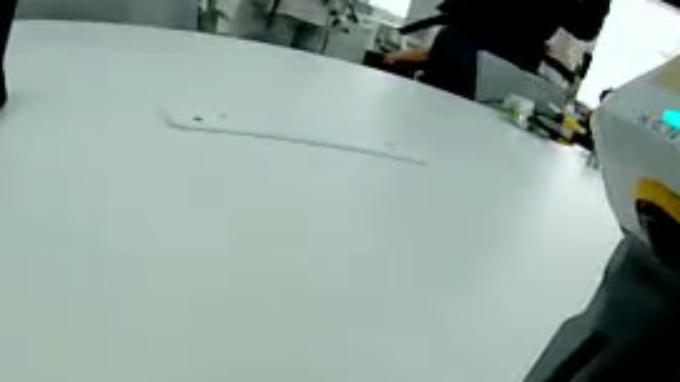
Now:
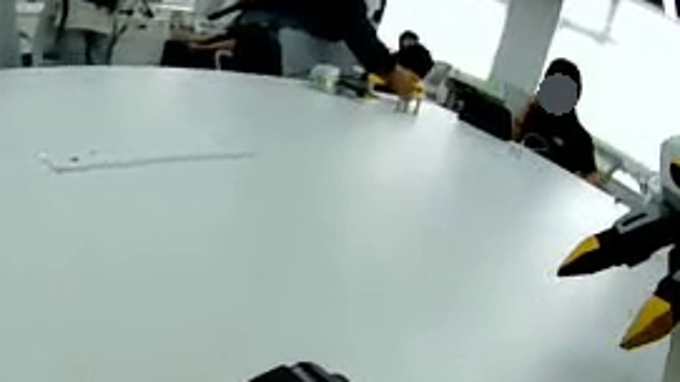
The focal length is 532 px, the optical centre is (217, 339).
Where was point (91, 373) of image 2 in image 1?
[72, 359]
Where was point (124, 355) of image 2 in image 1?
[128, 348]
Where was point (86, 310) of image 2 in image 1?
[113, 280]
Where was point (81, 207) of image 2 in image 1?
[179, 167]
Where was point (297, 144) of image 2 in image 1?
[469, 164]
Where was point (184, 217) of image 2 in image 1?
[300, 204]
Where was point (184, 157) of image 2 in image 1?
[331, 144]
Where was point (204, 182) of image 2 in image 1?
[343, 173]
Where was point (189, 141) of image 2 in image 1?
[344, 131]
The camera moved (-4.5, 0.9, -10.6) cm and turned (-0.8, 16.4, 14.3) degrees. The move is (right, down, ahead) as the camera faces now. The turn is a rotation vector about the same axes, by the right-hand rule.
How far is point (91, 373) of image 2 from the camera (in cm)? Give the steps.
In image 1: (72, 359)
Lens distortion: small
With the camera's turn undone = (72, 359) rotated by (0.8, -16.4, -14.3) degrees = (-98, 414)
Shift in x = -98 - 91 = -189 px
Pixels from centre = -98 - 217 = -315 px
Depth = (focal length · move right - pixels from centre · move ahead) / shift = (532 · (-4.5) - (-315) · (-10.6)) / (-189) = (-2394 - 3339) / (-189) = -5733 / (-189) = 30.3 cm
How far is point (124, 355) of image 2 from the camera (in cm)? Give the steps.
In image 1: (128, 348)
Lens distortion: small
With the camera's turn undone = (128, 348) rotated by (0.8, -16.4, -14.3) degrees = (-35, 385)
Shift in x = -35 - 124 = -159 px
Pixels from centre = -35 - 217 = -252 px
Depth = (focal length · move right - pixels from centre · move ahead) / shift = (532 · (-4.5) - (-252) · (-10.6)) / (-159) = (-2394 - 2671.2) / (-159) = -5065.2 / (-159) = 31.9 cm
